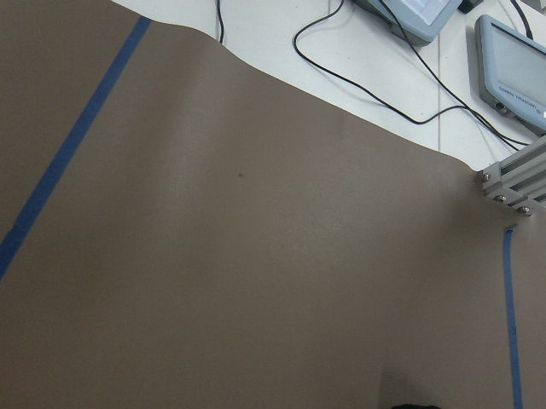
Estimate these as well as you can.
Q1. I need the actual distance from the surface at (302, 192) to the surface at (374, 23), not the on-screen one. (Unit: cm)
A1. 46.0 cm

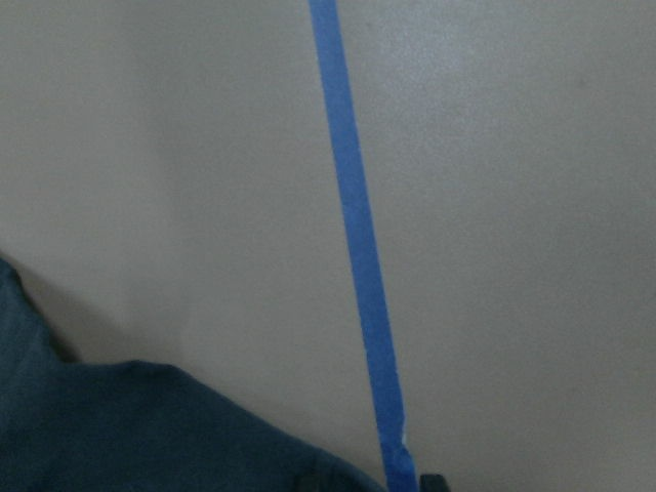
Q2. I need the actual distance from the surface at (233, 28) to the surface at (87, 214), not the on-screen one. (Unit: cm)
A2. 9.5 cm

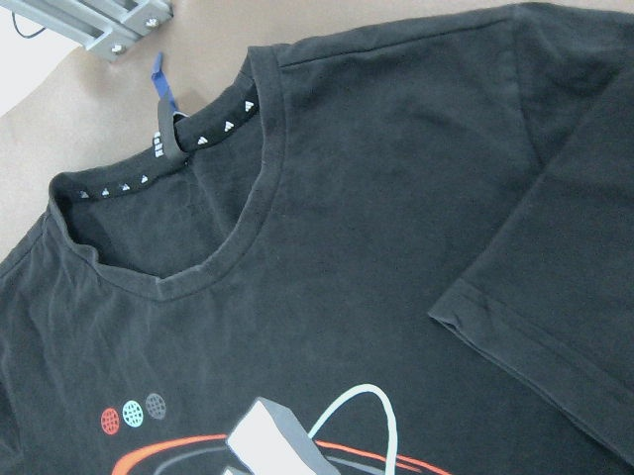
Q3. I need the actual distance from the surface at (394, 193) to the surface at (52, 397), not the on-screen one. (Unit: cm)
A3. 30.1 cm

